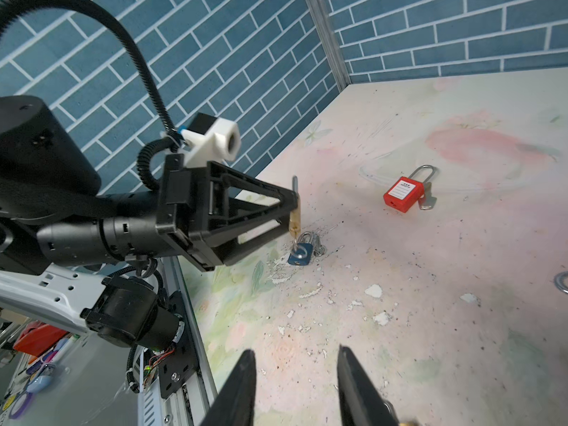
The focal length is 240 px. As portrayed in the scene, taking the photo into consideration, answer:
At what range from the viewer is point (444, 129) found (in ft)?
1.400

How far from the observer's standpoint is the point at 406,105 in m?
0.532

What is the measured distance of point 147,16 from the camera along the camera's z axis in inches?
21.17

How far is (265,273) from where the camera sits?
435 mm

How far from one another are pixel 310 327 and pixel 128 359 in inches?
15.14

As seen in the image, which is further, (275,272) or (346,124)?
(346,124)

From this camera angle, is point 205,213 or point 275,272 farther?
point 275,272

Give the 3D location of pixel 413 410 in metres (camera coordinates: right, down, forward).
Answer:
(0.124, 0.176, 0.216)

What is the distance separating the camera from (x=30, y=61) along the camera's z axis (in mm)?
478

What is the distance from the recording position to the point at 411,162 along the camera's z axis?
0.417m

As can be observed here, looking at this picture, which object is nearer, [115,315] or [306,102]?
[115,315]

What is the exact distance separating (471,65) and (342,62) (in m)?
0.376

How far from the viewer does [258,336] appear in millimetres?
360

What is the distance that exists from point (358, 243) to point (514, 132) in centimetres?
27.5

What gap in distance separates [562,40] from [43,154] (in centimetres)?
68.0

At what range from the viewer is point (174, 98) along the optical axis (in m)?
0.606

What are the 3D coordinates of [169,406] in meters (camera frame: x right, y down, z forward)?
(-0.175, 0.278, 0.362)
